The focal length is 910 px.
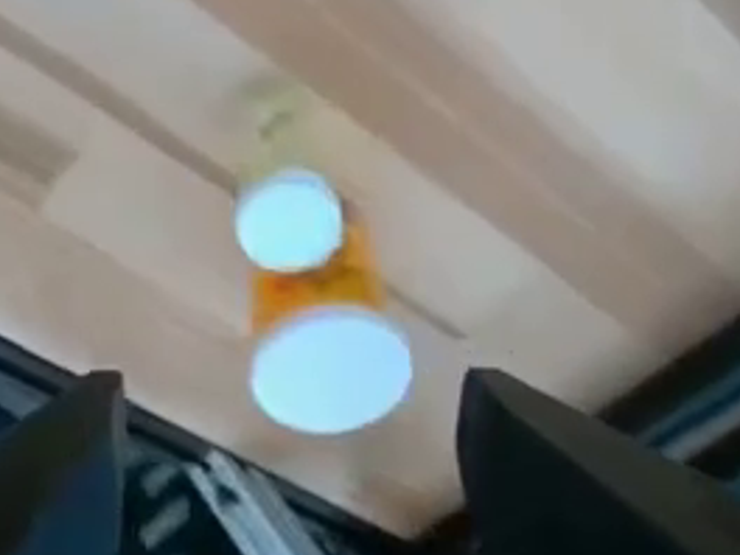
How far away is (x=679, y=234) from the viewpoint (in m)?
0.336

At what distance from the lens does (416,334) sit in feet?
1.134

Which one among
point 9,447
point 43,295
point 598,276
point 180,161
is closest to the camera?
point 9,447

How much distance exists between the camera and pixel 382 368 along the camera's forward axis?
0.874 ft

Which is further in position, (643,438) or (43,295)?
(643,438)

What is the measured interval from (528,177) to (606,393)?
0.116m

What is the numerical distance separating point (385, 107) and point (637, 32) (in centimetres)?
7.6

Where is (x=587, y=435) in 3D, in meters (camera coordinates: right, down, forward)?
(0.020, 0.015, 0.091)

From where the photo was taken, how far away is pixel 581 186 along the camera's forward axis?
0.316 meters

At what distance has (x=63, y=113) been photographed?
0.263 meters

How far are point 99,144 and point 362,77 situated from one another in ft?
0.272

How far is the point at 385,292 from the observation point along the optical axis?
0.330 metres

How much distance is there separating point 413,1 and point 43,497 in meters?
0.219

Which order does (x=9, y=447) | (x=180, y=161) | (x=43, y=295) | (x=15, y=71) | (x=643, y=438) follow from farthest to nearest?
1. (x=643, y=438)
2. (x=43, y=295)
3. (x=180, y=161)
4. (x=15, y=71)
5. (x=9, y=447)

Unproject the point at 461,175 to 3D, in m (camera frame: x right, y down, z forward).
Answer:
(0.028, -0.033, 0.304)

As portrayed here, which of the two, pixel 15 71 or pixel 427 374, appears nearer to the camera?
pixel 15 71

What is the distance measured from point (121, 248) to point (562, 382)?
7.13 inches

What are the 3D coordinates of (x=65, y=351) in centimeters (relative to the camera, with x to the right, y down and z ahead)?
(-11.1, 2.7, 32.2)

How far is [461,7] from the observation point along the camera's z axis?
26.7cm

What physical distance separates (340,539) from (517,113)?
215 millimetres

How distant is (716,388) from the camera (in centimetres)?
36.5

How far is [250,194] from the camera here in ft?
0.784

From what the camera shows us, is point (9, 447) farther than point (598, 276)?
No
